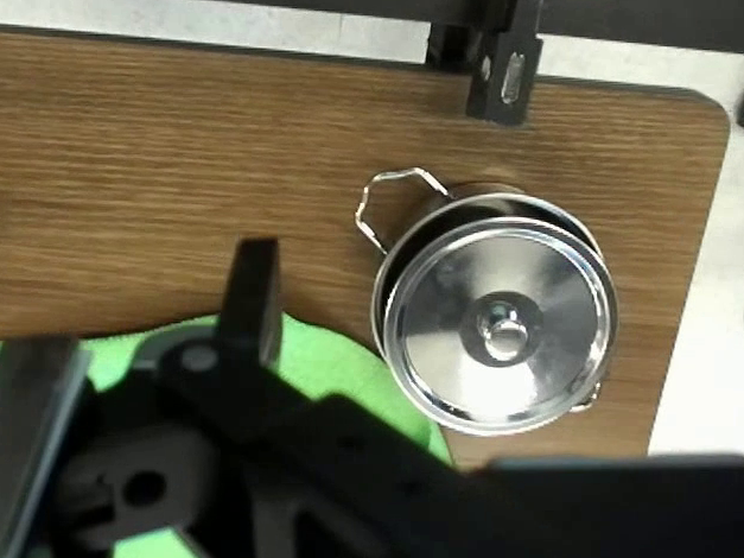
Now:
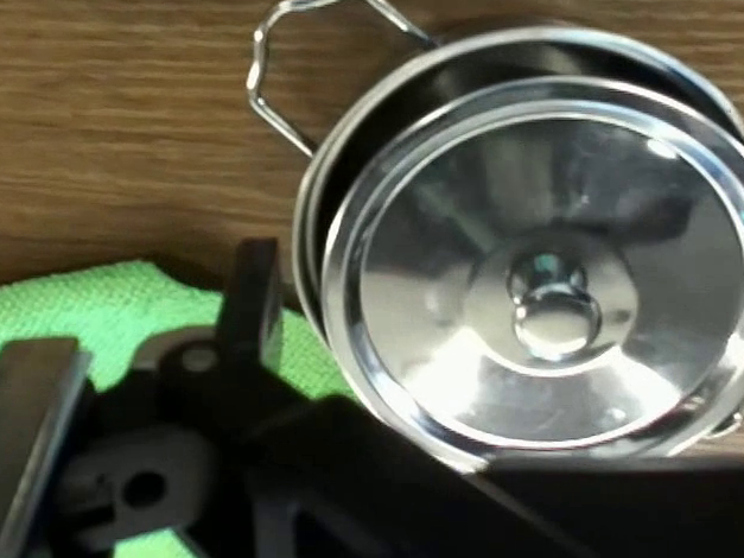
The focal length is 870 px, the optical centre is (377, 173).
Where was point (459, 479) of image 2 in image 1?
on the gripper
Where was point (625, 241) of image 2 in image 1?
[540, 300]
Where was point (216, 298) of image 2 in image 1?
[308, 329]
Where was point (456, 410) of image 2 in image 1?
[454, 384]
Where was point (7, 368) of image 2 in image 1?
on the gripper
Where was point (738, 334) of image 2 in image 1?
[593, 345]
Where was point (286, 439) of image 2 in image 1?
on the gripper
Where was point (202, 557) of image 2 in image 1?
on the gripper
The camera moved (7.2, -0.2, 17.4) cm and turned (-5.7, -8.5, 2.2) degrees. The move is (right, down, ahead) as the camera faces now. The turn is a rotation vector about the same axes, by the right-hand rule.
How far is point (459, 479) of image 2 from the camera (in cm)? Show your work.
In image 1: it moves with the camera, so can't triangulate
Estimated depth ≈ 8.7 cm
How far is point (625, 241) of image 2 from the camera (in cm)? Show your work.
In image 1: (540, 300)
Lens distortion: small
Without the rotation = (540, 300) rotated by (5.7, 8.5, -2.2) degrees = (680, 207)
Shift in x = 680 - 625 = 55 px
Pixels from centre = 680 - 377 = 303 px
Depth = (focal length · move right - pixels from centre · move ahead) / shift = (870 · 7.2 - 303 · 17.4) / 55 = (6264 - 5272.2) / 55 = 991.8 / 55 = 18.0 cm
